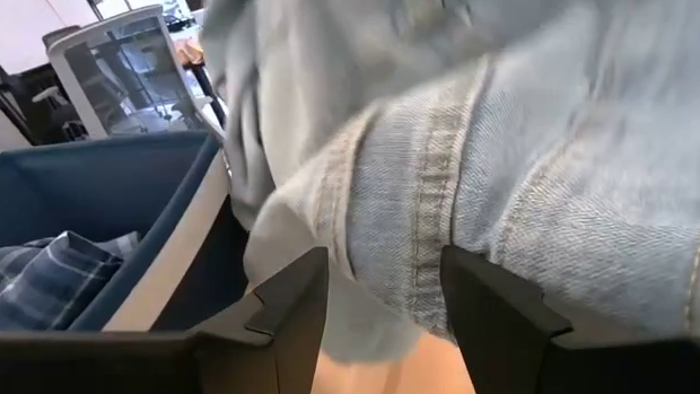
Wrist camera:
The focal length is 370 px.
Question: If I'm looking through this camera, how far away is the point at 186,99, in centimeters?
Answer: 158.2 centimetres

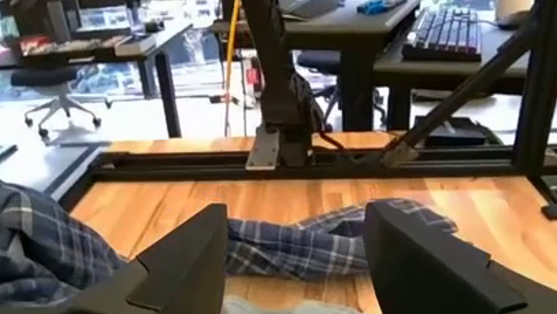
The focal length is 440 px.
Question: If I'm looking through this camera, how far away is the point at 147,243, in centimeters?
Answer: 65.5 centimetres

